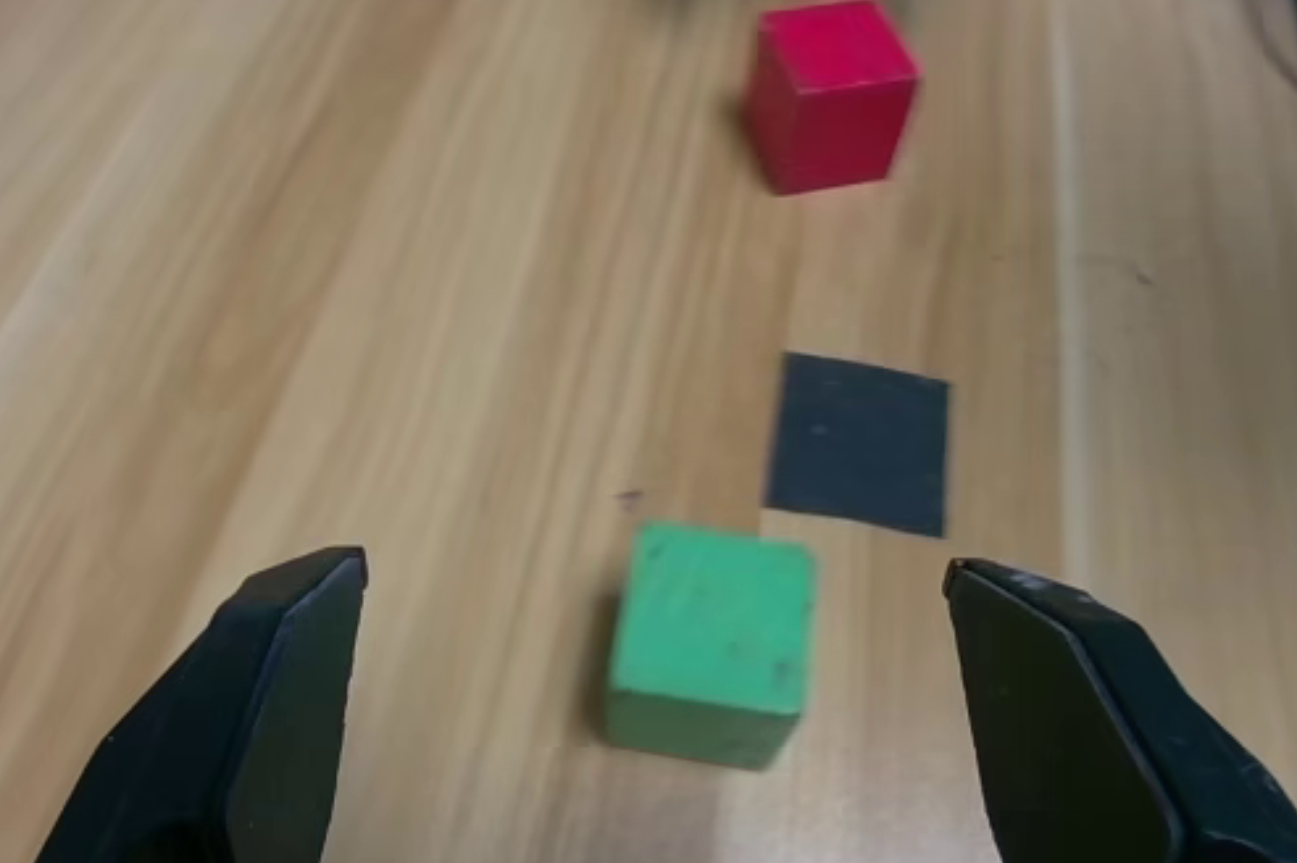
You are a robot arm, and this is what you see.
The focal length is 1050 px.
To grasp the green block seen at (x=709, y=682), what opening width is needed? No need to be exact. 4 centimetres.
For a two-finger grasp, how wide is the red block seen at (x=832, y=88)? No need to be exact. 5 centimetres.
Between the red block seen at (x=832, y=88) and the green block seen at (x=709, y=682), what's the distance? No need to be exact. 17 centimetres.
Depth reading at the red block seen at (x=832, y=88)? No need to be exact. 28 centimetres.
